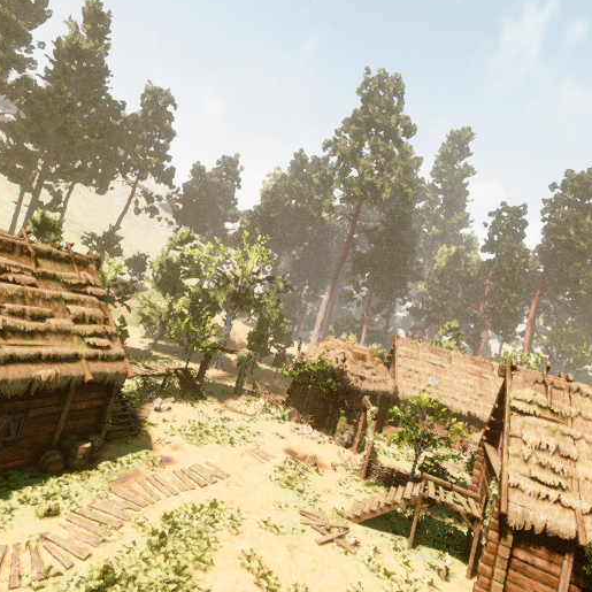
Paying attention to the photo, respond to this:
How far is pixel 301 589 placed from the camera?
11.6 m

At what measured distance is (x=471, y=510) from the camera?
46.4ft

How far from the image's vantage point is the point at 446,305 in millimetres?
72932

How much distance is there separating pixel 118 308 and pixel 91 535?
3902 cm

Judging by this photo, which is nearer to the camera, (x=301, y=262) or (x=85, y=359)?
(x=85, y=359)

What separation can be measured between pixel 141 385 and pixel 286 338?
32.3 meters

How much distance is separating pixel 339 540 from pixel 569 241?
221 feet

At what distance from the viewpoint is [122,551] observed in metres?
10.9

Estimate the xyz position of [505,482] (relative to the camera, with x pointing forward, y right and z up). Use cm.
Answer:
(1263, 707, -624)

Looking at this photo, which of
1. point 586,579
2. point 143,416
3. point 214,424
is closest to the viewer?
point 586,579

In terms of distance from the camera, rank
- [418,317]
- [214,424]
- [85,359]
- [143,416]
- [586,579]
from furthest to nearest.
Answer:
[418,317]
[214,424]
[143,416]
[85,359]
[586,579]

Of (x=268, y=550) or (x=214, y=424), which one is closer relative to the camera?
(x=268, y=550)

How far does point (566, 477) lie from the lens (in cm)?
1266

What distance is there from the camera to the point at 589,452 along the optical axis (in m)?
13.2

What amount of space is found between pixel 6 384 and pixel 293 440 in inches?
621

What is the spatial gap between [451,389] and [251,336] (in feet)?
69.5

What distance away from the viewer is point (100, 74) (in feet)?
147

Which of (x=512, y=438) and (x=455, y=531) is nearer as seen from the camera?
(x=512, y=438)

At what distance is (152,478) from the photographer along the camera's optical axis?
15.1 meters

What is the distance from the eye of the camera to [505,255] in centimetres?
6818

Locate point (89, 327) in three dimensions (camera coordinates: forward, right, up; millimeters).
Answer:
(15676, -8697, -1269)

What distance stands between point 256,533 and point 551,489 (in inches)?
394

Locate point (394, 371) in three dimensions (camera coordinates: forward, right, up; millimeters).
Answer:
(33000, 8838, -6678)
